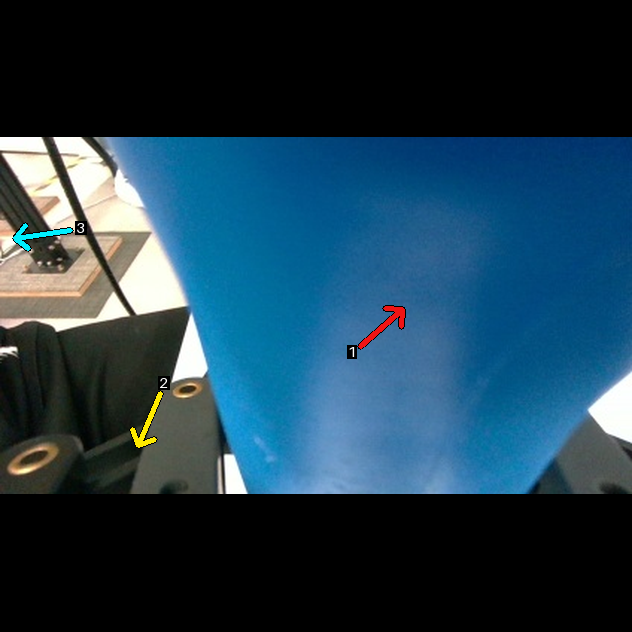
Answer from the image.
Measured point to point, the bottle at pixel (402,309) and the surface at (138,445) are 7 centimetres apart.
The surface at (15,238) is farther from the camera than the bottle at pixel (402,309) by 159 centimetres.
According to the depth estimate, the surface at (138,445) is 7 centimetres from the camera.
